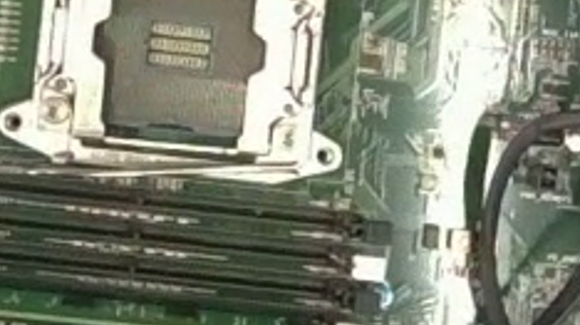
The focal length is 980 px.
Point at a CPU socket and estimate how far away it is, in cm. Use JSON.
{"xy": [179, 28], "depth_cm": 29.5}
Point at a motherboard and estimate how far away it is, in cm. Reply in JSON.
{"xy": [75, 58], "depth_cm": 29.0}
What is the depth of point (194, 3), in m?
0.296
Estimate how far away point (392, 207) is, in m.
0.297
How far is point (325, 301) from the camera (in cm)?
29.2
